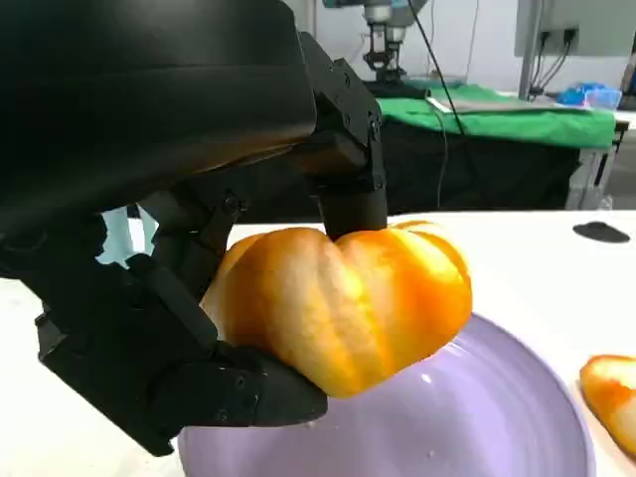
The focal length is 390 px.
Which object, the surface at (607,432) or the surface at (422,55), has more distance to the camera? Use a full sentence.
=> As for the surface at (607,432) and the surface at (422,55), the farther away is the surface at (422,55).
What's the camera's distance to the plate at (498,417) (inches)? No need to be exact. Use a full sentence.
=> Seen from the camera, the plate at (498,417) lies at a depth of 8 inches.
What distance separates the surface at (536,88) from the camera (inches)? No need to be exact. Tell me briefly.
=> The camera depth at the surface at (536,88) is 51 inches.
